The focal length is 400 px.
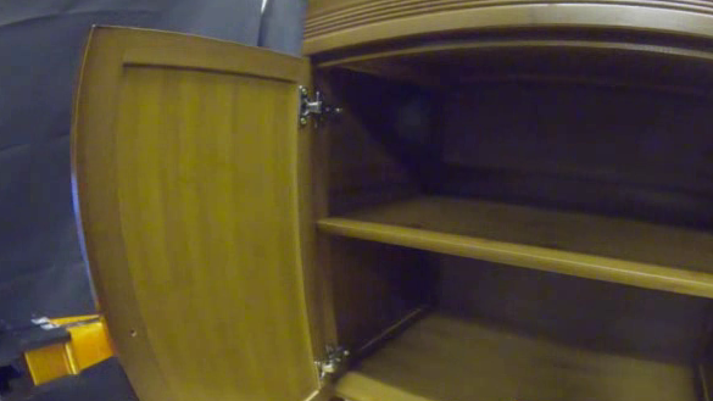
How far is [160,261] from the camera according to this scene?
0.33m

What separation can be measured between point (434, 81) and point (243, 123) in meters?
0.34

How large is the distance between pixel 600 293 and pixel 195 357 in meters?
0.62

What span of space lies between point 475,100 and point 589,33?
376 millimetres

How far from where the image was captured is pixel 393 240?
399mm

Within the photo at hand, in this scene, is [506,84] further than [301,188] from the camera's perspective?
Yes

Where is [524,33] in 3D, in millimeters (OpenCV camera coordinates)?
(130, -167, 283)

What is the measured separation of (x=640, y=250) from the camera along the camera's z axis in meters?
0.30

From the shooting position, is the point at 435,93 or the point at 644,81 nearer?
the point at 644,81

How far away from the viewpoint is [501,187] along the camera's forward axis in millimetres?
618

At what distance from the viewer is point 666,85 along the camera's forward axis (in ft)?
1.25

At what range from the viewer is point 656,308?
48.8cm

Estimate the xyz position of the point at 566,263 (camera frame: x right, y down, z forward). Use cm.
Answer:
(16.9, 5.5, 28.0)

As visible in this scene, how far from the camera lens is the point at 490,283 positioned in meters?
0.68

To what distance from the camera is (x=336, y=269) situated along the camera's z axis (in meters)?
0.50

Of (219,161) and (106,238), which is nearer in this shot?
(106,238)

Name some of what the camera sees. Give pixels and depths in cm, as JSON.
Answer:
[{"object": "shoe cabinet", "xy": [567, 177], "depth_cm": 54.8}]

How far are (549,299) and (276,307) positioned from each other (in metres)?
0.47
